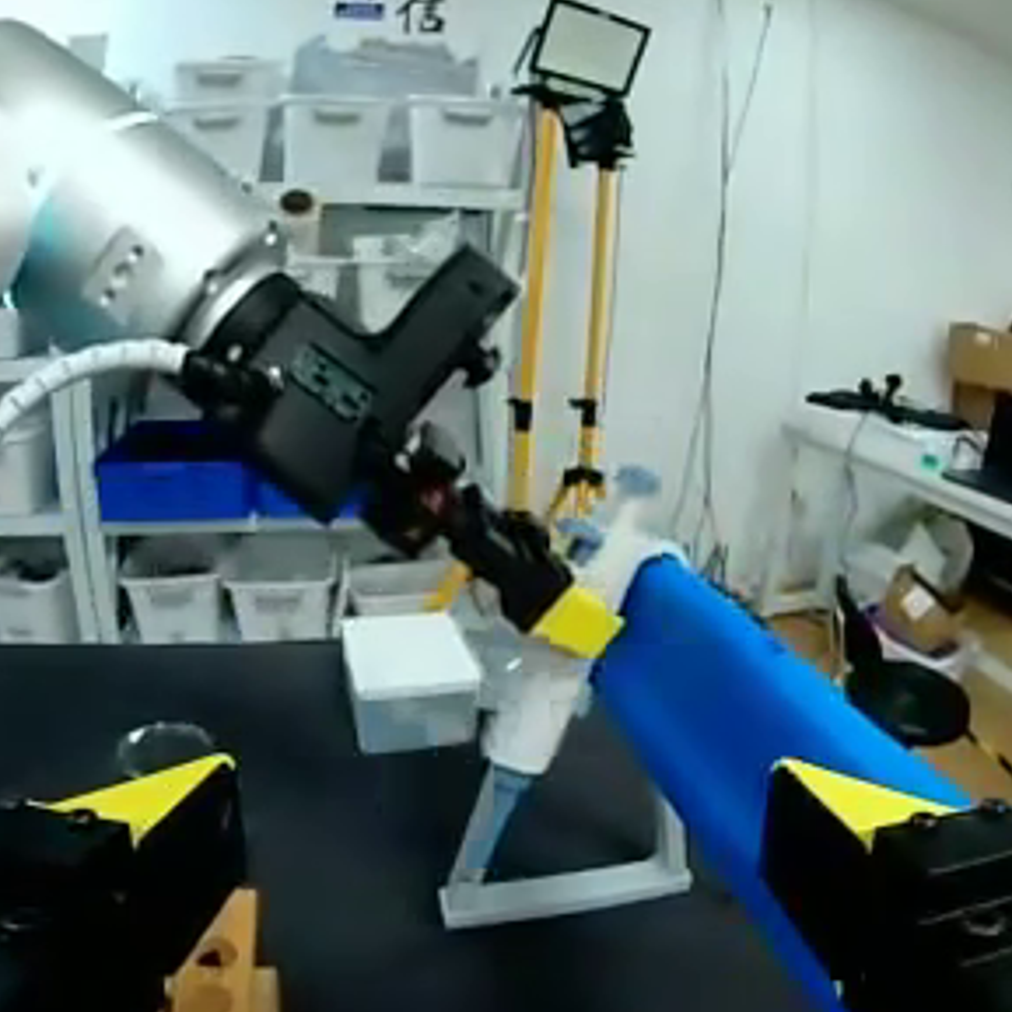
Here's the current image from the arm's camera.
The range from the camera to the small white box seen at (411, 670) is 23.5 inches.
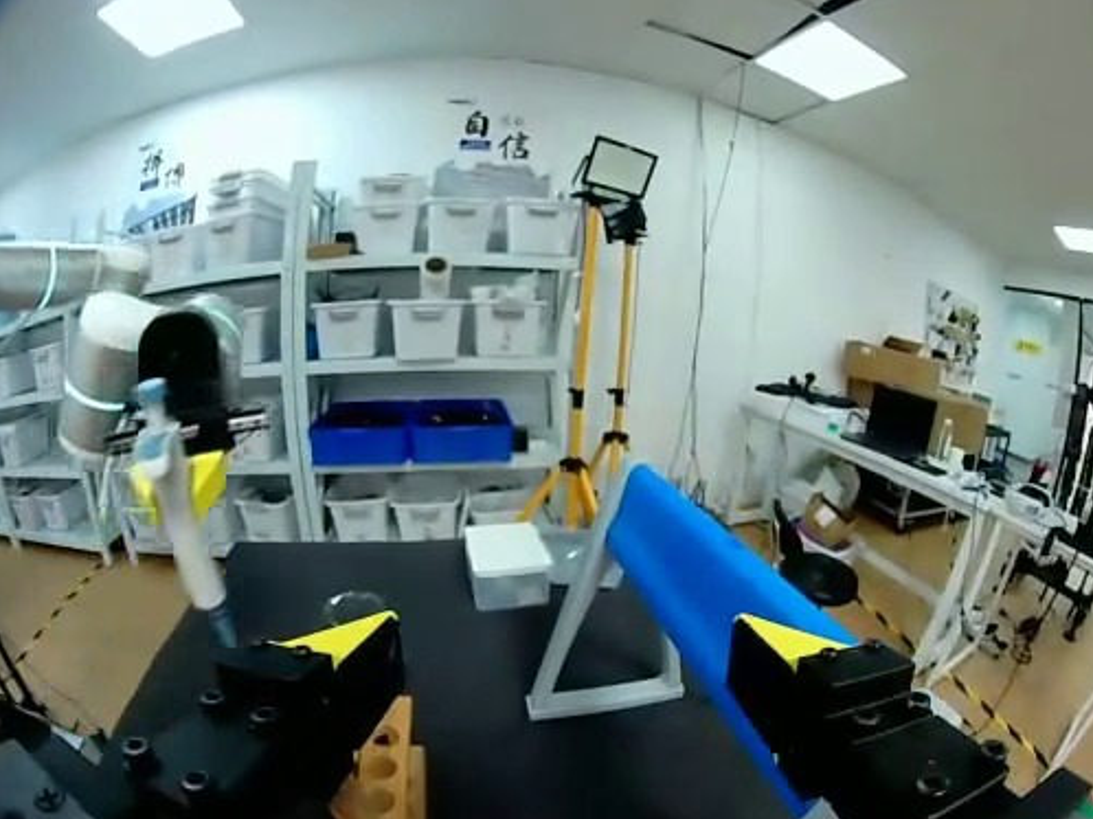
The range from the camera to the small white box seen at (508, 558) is 23.5 inches.
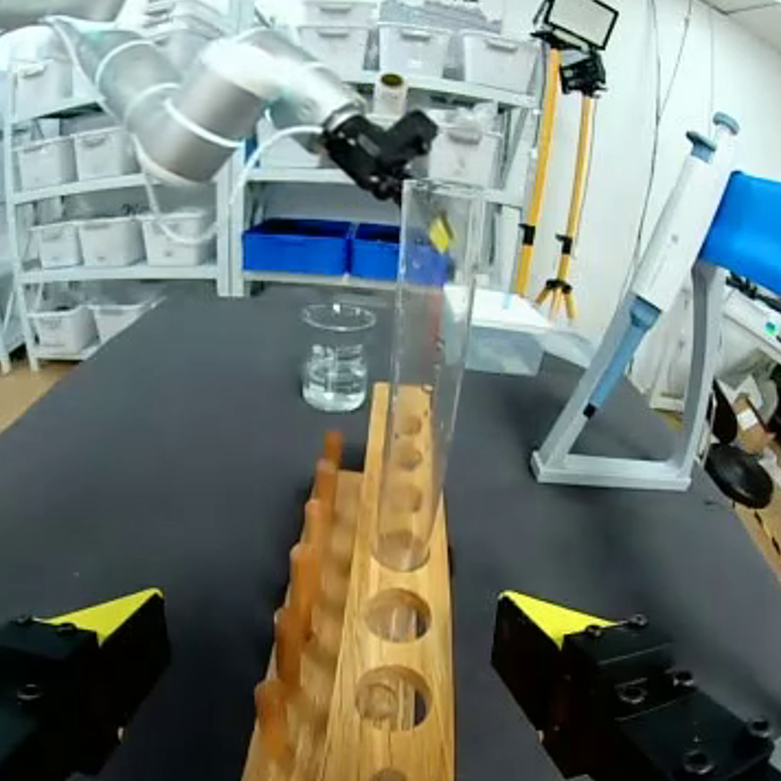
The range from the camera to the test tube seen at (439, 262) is 4.2 inches.
